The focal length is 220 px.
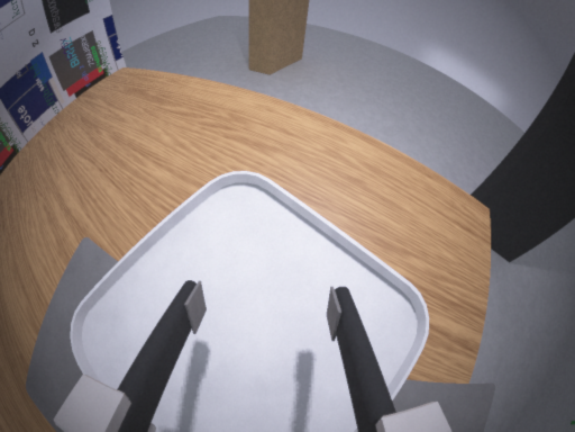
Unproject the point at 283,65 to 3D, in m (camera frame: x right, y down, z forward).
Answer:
(-0.036, -1.385, 1.753)

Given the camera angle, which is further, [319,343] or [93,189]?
[93,189]

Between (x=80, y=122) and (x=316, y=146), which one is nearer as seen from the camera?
(x=316, y=146)

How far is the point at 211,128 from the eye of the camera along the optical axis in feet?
0.995

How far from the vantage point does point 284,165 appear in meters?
0.272

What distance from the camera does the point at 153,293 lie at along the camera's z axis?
0.175 meters

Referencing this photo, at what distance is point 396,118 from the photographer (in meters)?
1.479

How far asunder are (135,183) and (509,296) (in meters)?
1.661

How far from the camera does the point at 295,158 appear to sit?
0.920 ft

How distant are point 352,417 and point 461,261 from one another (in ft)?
0.715

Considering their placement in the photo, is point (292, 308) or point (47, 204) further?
point (47, 204)

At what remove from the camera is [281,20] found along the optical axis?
131.5cm

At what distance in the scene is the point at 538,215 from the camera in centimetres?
60.3

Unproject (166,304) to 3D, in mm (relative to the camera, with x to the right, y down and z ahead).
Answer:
(-109, 80, 172)

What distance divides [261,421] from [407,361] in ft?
0.446

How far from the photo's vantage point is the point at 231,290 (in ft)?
0.608

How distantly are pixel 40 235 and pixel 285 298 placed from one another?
0.367m

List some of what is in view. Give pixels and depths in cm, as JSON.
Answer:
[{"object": "tray", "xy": [251, 314], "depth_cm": 17.6}]
